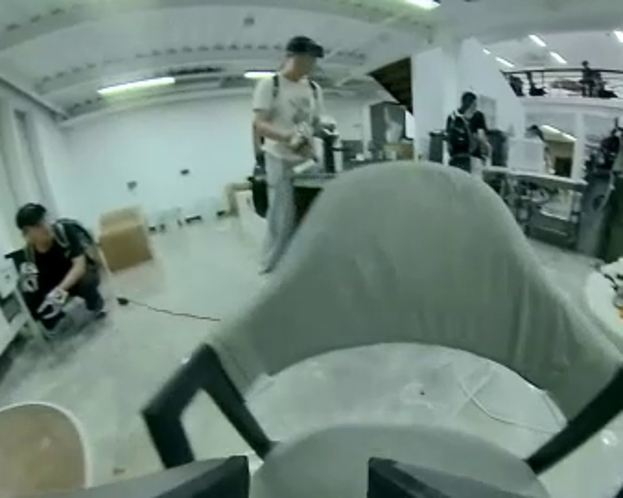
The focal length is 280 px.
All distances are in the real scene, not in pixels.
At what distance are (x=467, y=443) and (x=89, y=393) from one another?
156.5 cm

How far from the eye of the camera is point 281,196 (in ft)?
6.13

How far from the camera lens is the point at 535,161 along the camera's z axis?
3.20 meters

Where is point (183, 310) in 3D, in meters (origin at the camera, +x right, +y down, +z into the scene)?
(-0.890, 0.396, 1.797)

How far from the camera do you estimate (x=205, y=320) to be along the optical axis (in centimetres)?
164.2

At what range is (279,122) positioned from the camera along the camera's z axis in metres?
1.77

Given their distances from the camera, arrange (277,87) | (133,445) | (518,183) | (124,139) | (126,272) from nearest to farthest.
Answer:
1. (133,445)
2. (277,87)
3. (126,272)
4. (518,183)
5. (124,139)

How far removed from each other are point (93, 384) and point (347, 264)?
149.9cm

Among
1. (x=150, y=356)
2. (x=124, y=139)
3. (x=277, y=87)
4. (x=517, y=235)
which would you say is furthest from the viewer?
(x=124, y=139)

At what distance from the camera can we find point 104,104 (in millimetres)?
4473

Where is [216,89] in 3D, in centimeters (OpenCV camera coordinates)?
(-178.9, -318.1, 524.4)

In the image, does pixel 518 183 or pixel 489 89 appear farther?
pixel 489 89

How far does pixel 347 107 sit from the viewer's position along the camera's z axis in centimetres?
619.4

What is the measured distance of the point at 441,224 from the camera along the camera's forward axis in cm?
37.7

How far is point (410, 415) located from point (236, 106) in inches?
239.10

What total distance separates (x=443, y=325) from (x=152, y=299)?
7.433 feet

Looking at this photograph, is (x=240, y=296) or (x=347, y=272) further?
(x=240, y=296)

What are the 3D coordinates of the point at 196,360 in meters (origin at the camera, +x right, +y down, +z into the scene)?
(-0.123, 0.113, 0.264)

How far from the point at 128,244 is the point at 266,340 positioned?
3561 millimetres

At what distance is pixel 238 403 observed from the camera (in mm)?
320

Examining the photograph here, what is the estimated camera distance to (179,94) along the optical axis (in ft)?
16.42

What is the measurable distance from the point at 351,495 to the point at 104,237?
3758 mm

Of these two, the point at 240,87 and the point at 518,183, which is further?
the point at 240,87
